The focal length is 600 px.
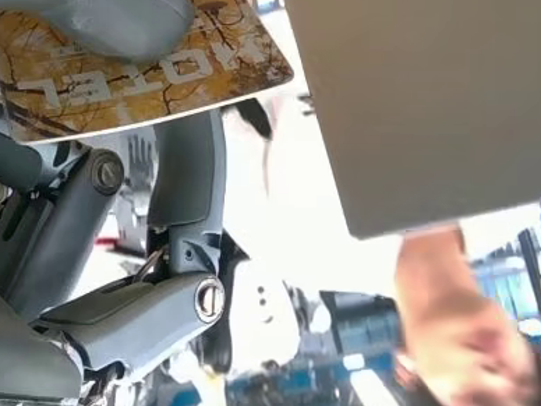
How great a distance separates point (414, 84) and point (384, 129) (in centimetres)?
3.1

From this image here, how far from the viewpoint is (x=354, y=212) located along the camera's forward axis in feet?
1.066

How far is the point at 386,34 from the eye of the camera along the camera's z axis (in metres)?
0.351

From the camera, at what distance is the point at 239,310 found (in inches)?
80.27

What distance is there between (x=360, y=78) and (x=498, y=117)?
7.3 centimetres

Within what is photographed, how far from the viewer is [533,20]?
1.143 ft

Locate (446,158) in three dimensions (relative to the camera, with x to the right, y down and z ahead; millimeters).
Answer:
(90, -24, 330)

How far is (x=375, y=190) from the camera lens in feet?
1.073

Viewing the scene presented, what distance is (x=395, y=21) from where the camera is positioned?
352 millimetres

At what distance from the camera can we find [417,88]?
1.119 feet

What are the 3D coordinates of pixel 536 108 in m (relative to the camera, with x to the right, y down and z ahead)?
(0.136, -0.050, 0.335)

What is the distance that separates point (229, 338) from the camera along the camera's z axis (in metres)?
2.028

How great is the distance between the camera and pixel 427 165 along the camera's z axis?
0.330 metres

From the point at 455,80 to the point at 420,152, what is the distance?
0.046 m

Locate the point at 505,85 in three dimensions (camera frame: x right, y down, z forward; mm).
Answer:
(123, -63, 339)
